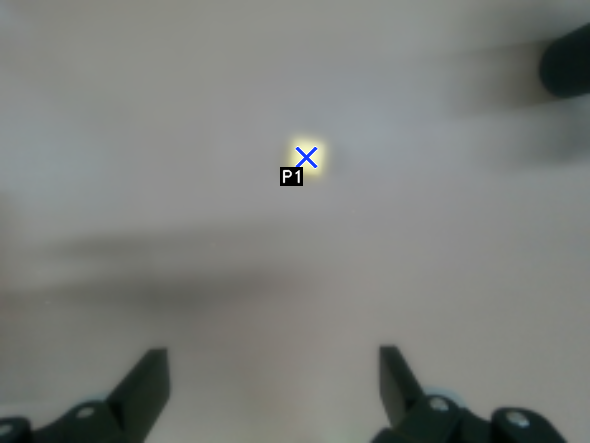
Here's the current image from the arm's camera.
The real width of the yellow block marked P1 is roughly 0.05m.
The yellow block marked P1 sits 0.54m from the camera.
